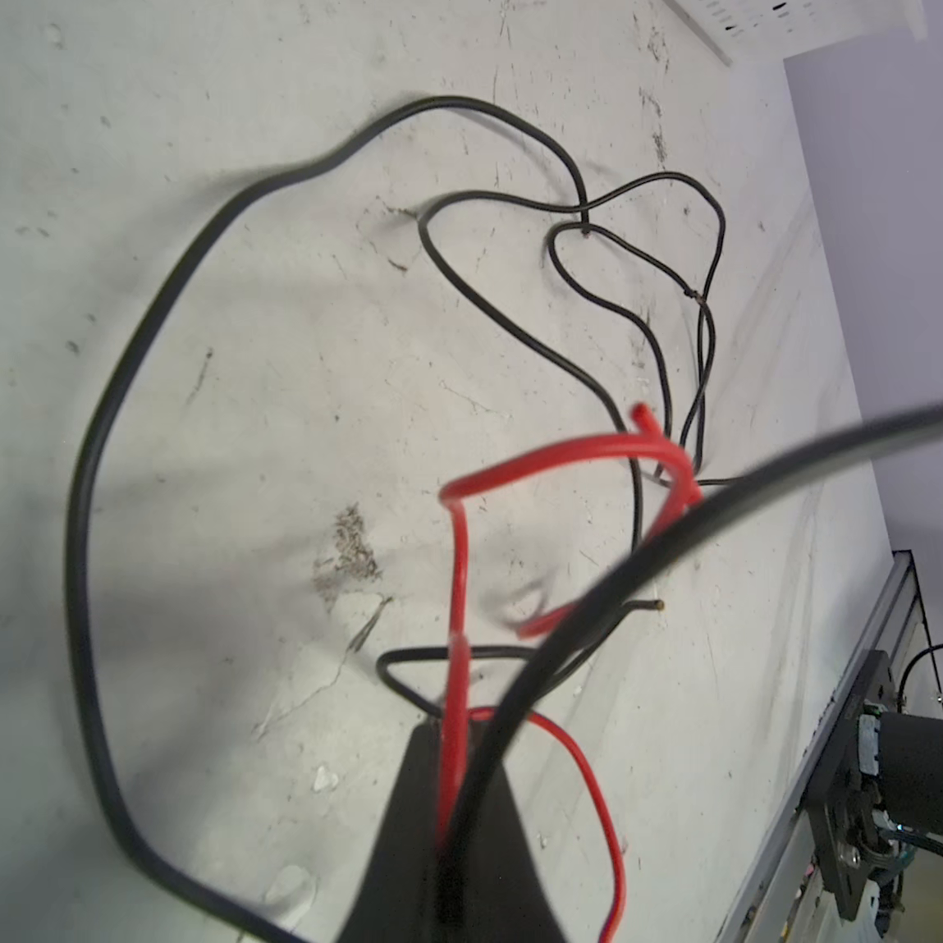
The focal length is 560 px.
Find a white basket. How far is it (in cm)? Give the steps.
Pixel: (766, 7)
Edges: (676, 9), (922, 9)
Apparent size = 922 - 676 = 246 px
True size: about 13.9 cm
Distance from the camera = focal length * true size / apparent size = 560 * 13.9 / 246 = 31.6 cm
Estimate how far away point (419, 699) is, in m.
0.142
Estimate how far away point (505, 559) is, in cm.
17.2
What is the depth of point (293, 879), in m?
0.115
